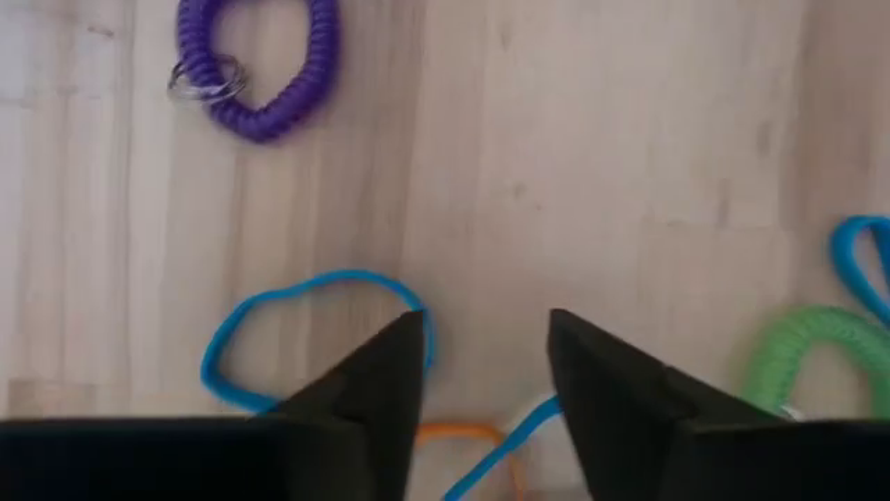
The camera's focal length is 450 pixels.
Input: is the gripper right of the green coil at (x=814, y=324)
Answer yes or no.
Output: no
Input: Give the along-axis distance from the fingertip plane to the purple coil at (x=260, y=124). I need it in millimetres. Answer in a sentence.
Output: In the gripper's forward direction, the gap from the tips to the purple coil at (x=260, y=124) measures 36 mm.
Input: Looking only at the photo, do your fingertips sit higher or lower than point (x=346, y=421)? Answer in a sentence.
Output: The fingertips are higher in the photo.
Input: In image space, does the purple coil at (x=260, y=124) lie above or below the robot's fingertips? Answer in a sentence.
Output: In the photo, the purple coil at (x=260, y=124) is above the robot's fingertips.
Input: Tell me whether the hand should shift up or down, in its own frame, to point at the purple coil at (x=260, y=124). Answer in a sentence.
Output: In the gripper's own frame, pointing straight at the purple coil at (x=260, y=124) requires the gripper to move up.
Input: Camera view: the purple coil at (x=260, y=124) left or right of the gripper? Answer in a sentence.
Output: The lateral correction needed for the purple coil at (x=260, y=124) is to the left.
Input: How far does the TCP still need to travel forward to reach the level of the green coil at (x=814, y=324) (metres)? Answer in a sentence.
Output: Counting only the direction the gripper points, the green coil at (x=814, y=324) is ahead of the jaw tips by 0.016 m.
